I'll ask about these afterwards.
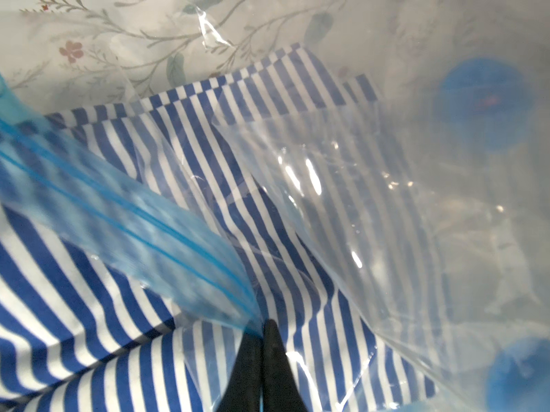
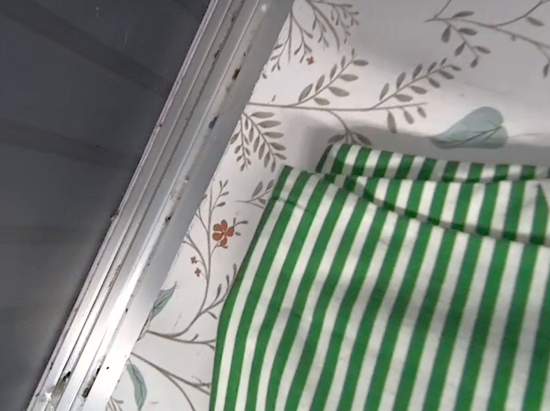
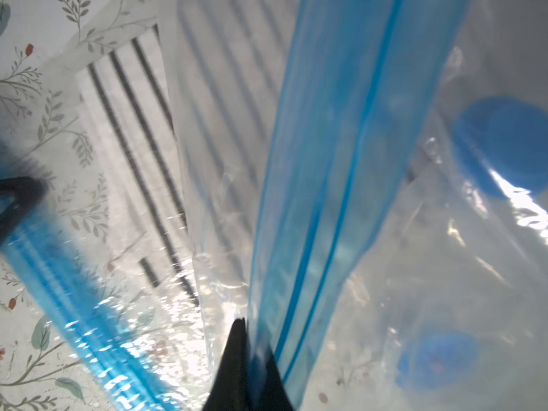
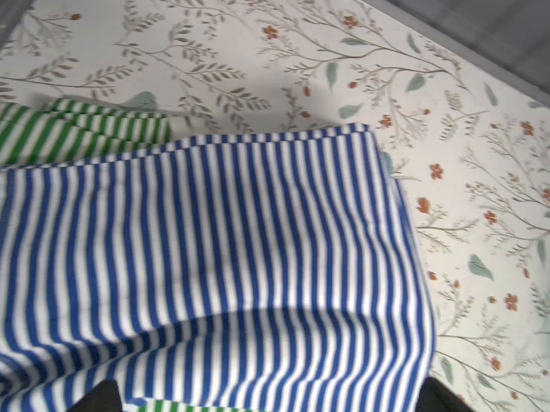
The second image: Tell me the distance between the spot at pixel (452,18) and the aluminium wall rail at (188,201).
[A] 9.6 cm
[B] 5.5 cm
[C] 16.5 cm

C

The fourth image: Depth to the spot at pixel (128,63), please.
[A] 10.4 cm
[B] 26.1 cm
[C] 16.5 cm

B

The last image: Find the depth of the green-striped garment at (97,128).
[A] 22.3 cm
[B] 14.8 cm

A

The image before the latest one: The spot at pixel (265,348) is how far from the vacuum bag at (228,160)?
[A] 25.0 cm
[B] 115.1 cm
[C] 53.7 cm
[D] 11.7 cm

D

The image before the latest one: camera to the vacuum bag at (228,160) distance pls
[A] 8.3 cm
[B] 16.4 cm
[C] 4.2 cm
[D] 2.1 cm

B

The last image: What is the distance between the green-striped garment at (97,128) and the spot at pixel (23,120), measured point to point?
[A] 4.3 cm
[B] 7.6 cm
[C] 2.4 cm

A

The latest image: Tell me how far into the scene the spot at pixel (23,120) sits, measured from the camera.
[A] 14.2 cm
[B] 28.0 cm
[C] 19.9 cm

C

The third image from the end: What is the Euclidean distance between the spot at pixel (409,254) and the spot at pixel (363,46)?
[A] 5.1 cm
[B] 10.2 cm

B

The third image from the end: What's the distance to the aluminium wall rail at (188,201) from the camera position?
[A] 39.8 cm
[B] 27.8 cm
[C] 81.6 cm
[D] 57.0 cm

B

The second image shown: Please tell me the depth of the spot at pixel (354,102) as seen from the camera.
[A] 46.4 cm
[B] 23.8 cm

B

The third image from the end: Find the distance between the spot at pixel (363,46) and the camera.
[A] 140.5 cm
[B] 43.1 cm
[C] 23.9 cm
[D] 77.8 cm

C

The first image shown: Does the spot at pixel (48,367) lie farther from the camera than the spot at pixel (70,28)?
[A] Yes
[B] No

B

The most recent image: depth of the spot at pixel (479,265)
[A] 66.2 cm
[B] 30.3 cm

B

